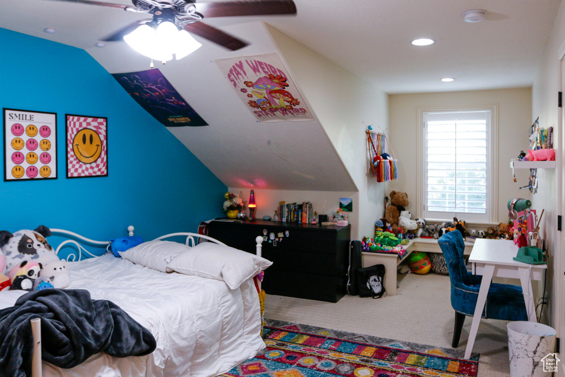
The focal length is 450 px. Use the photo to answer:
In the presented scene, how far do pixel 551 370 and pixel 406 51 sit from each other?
2486 mm

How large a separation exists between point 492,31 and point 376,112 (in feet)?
7.95

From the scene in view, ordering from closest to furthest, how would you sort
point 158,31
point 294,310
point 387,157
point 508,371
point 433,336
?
point 158,31 → point 508,371 → point 433,336 → point 294,310 → point 387,157

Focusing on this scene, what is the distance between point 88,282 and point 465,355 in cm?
265

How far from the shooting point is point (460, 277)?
3.33 m

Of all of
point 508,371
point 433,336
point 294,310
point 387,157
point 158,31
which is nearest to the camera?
point 158,31

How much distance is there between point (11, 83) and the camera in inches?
122

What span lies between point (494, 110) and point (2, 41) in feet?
17.1

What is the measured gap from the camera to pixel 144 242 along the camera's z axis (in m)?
3.85

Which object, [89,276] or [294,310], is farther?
[294,310]

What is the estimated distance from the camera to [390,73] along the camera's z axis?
4.56 metres

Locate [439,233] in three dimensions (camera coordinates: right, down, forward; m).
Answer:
(2.01, 0.57, 5.71)

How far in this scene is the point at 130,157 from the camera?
4.04 metres

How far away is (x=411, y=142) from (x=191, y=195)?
3.08m

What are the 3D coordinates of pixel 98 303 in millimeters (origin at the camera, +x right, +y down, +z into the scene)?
(-958, 601, 2318)

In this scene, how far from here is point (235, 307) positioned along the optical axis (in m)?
3.07

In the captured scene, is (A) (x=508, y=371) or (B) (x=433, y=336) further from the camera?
(B) (x=433, y=336)

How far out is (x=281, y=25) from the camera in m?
2.95

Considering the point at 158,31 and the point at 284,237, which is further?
the point at 284,237

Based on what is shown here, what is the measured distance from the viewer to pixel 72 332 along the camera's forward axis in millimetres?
2014

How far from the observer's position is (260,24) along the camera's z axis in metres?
2.88

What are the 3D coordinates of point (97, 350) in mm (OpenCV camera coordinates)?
(-873, 765, 2100)

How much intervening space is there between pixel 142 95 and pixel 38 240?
5.14 ft
